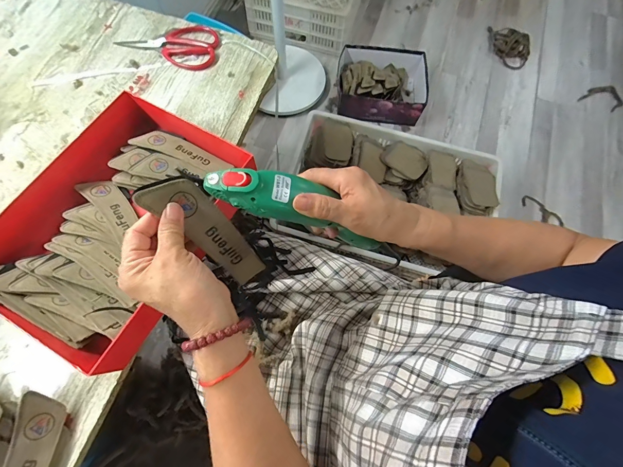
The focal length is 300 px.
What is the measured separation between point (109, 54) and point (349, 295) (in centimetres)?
63.3

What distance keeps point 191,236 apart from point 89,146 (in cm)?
31.5

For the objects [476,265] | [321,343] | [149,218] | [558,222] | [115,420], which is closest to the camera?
[149,218]

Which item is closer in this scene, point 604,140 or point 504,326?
point 504,326

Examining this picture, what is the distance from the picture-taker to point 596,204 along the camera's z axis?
42.19 inches

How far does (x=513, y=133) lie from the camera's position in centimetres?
117.0

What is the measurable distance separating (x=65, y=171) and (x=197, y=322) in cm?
38.3

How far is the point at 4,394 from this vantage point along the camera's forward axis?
1.216 ft

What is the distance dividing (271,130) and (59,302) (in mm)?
950

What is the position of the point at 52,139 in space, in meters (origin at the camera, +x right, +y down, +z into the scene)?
(-0.438, -0.158, 0.503)

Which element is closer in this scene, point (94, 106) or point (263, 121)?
point (94, 106)

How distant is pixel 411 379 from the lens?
0.771 feet

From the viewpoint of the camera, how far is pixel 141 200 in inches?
9.98

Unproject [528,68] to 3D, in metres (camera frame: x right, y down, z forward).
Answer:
(0.942, -0.717, 1.292)

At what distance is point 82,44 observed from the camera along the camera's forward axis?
0.57 meters

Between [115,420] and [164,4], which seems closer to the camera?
[115,420]

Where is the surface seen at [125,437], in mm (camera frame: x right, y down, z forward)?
(-454, 497, 725)

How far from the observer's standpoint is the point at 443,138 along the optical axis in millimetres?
1189

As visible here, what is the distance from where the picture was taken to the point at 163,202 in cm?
26.4

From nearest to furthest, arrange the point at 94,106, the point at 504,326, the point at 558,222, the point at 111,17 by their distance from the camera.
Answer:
1. the point at 504,326
2. the point at 94,106
3. the point at 111,17
4. the point at 558,222

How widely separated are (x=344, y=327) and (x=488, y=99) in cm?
127.1

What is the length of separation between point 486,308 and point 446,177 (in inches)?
28.41

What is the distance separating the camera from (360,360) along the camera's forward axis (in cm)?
32.2
